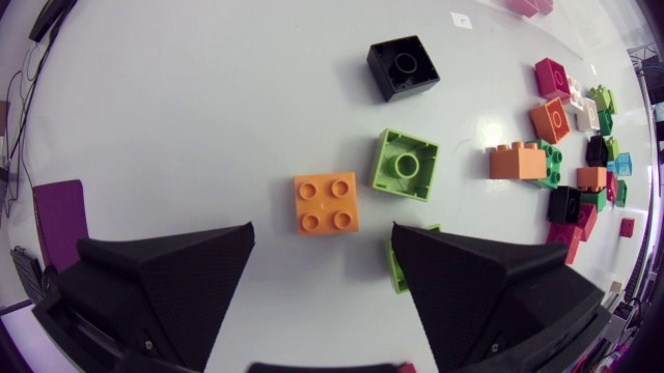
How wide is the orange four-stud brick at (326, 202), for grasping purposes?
3.1 centimeters
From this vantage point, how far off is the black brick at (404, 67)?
12.4 centimeters
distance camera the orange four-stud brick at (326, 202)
11.7 centimeters
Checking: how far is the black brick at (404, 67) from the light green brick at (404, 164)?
5.8 centimeters
